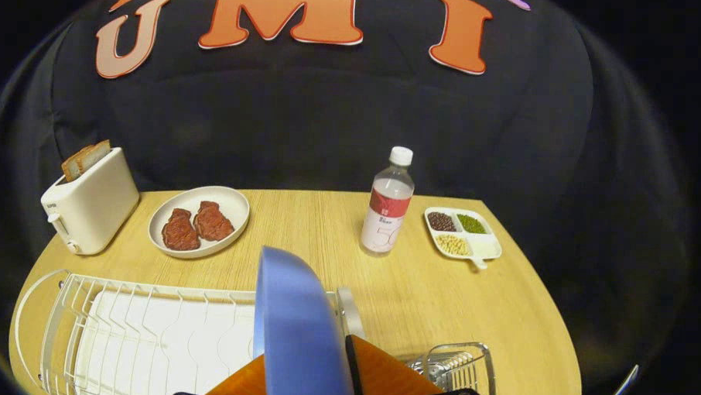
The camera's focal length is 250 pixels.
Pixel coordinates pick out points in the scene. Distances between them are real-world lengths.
Prompt: I'd like to know the distance between the point at <521, 316> and the point at <380, 345>.
Response: 255 millimeters

Prompt: Please tell me the depth of the point at <134, 350> as seen from the camera.
Response: 168 millimeters

Prompt: Identify the one closer to the camera: the point at <432, 111> or the point at <380, 345>.
Response: The point at <380, 345>

Prompt: Depth of the point at <121, 210> from the viewer?
Response: 361 millimeters

Prompt: how far away is the point at <201, 116> from the camera in this shot
Response: 475 millimeters

Prompt: please estimate depth for the point at <477, 380>
Response: 205 millimeters

Prompt: Give me the depth of the point at <521, 316>.
Response: 302 millimeters

Prompt: How far do you reckon the point at <134, 350> is from the point at <432, 111>?
Response: 719 millimeters

